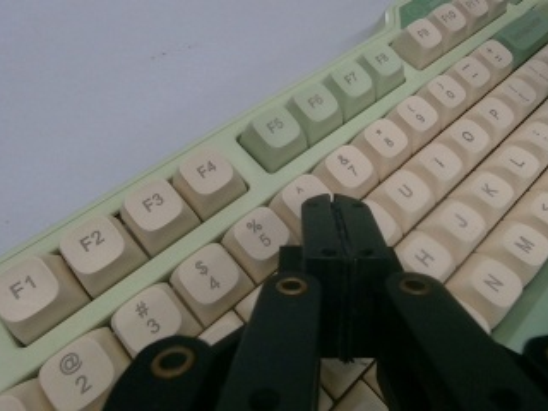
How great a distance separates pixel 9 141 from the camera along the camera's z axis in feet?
0.569

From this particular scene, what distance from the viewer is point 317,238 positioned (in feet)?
0.264

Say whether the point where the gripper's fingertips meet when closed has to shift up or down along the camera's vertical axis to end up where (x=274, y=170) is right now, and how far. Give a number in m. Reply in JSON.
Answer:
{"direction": "up", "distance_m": 0.020}

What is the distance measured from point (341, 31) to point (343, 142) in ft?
0.385

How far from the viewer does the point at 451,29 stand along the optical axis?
0.528ft

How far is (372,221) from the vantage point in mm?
86

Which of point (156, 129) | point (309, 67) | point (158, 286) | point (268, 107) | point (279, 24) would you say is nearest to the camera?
point (158, 286)

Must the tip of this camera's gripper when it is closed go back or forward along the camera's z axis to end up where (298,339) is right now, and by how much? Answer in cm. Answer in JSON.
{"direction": "back", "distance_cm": 5.6}

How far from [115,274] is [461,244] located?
104mm

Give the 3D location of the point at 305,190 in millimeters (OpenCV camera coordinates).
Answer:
(10, -5, 117)

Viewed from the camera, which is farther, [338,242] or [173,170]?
[173,170]

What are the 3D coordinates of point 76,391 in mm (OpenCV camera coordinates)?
(-46, 44, 89)

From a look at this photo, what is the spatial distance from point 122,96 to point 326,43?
11.5cm

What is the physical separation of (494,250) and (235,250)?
0.081 m

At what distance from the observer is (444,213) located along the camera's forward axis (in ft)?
0.393

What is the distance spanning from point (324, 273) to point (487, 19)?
0.170m

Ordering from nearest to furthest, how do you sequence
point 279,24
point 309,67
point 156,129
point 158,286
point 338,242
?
point 338,242 < point 158,286 < point 156,129 < point 309,67 < point 279,24

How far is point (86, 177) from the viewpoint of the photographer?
6.42 inches

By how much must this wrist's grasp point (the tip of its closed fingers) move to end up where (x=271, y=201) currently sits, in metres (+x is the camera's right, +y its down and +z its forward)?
(-0.016, -0.009, 0.004)

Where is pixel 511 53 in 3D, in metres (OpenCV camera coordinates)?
(0.105, -0.067, 0.158)

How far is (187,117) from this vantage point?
18.2 centimetres

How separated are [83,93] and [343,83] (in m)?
0.132

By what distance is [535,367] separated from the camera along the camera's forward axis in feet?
0.175

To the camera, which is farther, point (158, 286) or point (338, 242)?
point (158, 286)

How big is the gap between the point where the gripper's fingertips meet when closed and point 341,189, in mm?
16

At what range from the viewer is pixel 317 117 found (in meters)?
0.132

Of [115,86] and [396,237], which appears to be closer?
[396,237]
